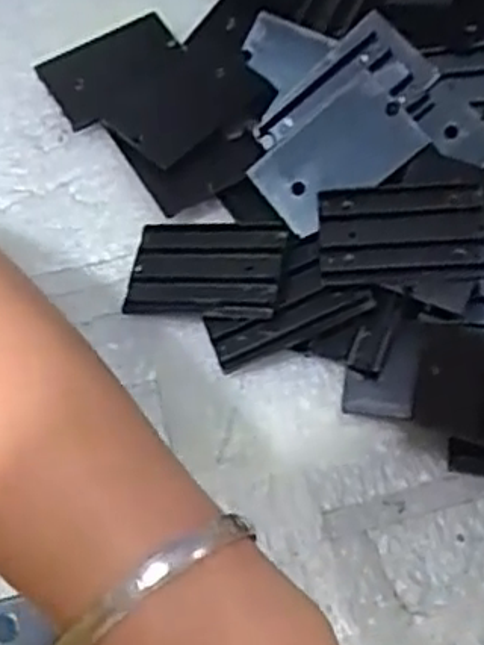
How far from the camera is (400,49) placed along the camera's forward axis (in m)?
0.328

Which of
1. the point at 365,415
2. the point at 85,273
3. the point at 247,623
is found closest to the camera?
the point at 247,623

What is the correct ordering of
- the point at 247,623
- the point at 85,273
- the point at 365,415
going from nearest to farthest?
the point at 247,623 < the point at 365,415 < the point at 85,273

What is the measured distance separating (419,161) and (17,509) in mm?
191

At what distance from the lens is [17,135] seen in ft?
1.147

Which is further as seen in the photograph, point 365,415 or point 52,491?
point 365,415

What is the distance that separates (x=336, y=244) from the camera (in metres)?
0.301

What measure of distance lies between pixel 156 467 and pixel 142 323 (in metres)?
0.113

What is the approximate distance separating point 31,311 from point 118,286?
98mm

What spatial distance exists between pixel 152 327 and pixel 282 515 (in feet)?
0.263

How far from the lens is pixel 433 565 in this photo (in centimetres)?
27.5

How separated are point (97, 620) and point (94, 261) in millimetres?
169

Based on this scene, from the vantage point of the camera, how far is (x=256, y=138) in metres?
0.338

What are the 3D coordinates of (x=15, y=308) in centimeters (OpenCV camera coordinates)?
(-5.7, -0.4, 22.5)

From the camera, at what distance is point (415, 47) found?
332 millimetres

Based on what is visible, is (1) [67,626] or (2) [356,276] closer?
(1) [67,626]

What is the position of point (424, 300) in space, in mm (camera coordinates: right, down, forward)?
(59, -7, 296)

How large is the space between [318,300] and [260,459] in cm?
5.6

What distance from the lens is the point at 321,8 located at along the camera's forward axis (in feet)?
1.170

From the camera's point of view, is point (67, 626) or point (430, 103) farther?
point (430, 103)

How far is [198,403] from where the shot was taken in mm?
299

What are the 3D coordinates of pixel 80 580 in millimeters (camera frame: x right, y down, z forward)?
(-34, 54, 184)

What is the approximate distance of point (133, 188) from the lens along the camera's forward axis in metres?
0.342
